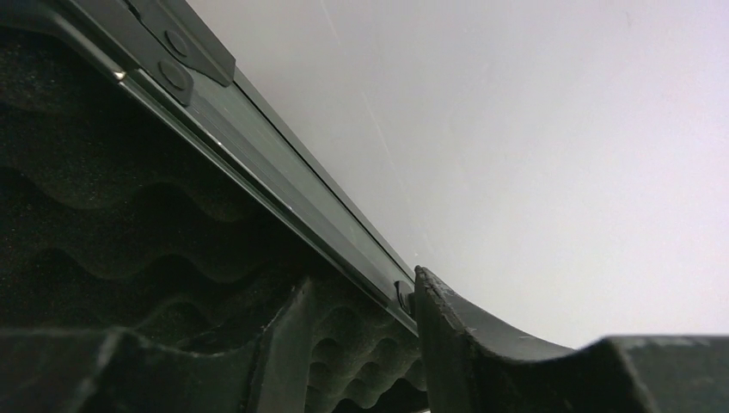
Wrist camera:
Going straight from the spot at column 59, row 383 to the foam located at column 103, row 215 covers 3.7 inches.
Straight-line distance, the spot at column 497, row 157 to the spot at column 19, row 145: 7.0 inches.
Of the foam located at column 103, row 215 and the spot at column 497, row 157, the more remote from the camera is the spot at column 497, row 157.
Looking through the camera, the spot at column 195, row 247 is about 5.0 inches away.
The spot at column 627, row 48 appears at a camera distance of 5.9 inches.
